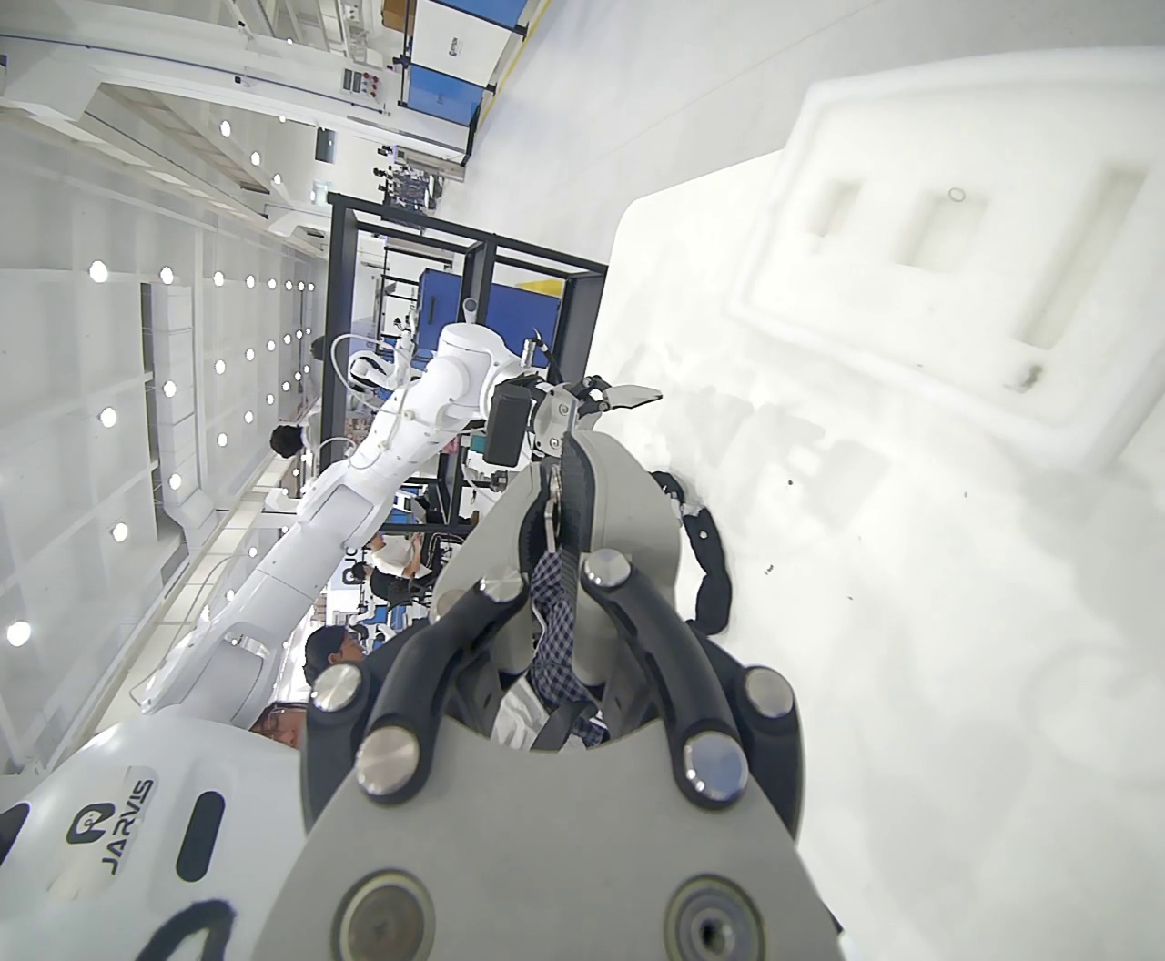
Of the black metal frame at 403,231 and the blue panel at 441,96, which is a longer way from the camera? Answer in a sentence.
Comparing the blue panel at 441,96 and the black metal frame at 403,231, the more distant object is the blue panel.
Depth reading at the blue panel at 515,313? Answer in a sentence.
The distance from the camera to the blue panel at 515,313 is 2.121 meters.
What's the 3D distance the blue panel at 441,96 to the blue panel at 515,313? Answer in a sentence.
The direct distance between the blue panel at 441,96 and the blue panel at 515,313 works out to 3.997 meters.
